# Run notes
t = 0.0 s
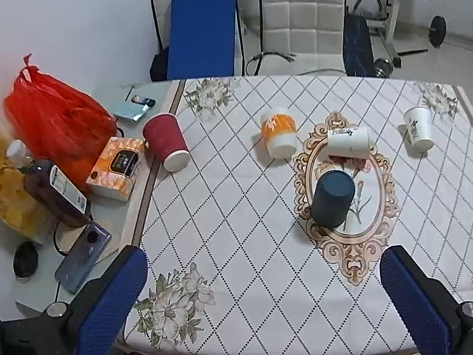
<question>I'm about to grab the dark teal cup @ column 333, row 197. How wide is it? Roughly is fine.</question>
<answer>7 centimeters</answer>
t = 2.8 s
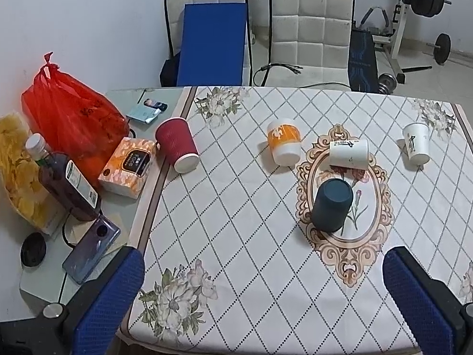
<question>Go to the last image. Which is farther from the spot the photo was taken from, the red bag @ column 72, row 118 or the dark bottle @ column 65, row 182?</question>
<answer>The red bag</answer>
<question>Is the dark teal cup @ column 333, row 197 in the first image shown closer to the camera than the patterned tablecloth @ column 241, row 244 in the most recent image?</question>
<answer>Yes</answer>
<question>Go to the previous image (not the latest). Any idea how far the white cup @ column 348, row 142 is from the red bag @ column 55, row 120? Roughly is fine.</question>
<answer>63 centimeters</answer>
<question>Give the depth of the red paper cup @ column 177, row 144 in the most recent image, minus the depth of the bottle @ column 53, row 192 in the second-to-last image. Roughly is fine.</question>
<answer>19 centimeters</answer>
